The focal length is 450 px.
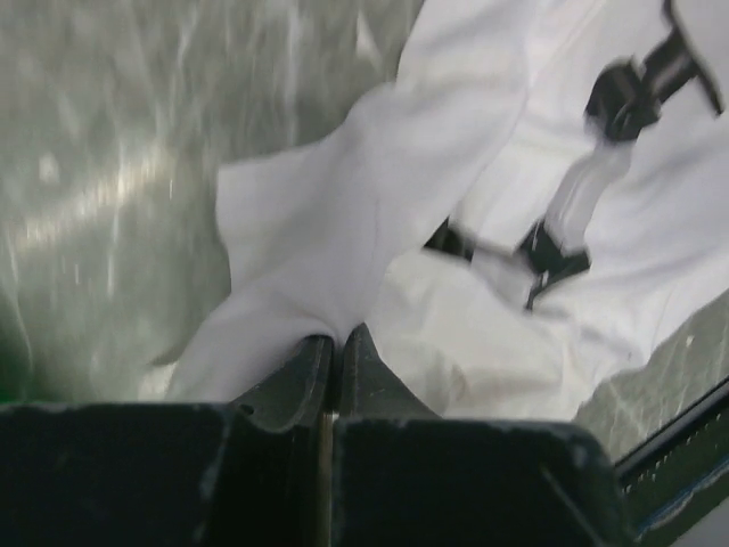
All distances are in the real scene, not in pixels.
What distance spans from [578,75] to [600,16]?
0.127 ft

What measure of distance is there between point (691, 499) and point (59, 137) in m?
0.628

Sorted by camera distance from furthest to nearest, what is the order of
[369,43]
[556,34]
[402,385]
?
[556,34], [369,43], [402,385]

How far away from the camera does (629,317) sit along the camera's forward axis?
1.198ft

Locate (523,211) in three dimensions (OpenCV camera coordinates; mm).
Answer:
(111, -45, 307)

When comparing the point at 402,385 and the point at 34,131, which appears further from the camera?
the point at 34,131

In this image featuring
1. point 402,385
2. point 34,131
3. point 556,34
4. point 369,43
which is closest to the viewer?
point 402,385

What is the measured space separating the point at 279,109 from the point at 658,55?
26.9 cm

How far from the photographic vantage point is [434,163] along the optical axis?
0.794 feet

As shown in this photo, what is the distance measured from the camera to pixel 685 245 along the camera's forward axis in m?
0.365

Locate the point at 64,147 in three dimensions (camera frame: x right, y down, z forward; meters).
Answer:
(-0.146, -0.063, 0.216)

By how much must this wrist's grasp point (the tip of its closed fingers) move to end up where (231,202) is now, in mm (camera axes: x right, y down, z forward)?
(-65, -58, 93)

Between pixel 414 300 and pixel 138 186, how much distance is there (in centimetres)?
16.8

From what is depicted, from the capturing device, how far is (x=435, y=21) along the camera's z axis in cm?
25.6

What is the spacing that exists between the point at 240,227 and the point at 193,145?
49 millimetres

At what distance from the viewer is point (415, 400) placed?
8.1 centimetres

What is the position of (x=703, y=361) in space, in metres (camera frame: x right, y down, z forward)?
(0.323, 0.081, 0.418)

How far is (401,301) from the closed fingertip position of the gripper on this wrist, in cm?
13.1

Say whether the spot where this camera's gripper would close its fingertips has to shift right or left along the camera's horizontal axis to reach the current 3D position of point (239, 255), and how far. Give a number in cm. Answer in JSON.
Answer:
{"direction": "left", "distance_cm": 6.2}

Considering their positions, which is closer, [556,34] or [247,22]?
[247,22]

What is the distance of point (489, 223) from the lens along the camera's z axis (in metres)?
0.301

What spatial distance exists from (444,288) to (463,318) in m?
0.028

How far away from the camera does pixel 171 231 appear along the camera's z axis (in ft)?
0.793

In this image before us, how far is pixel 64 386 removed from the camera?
24.4cm

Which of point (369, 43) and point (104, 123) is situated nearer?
point (104, 123)

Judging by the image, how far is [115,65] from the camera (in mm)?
214

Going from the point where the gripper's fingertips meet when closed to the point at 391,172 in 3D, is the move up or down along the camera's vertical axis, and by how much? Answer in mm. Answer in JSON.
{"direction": "up", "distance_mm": 72}
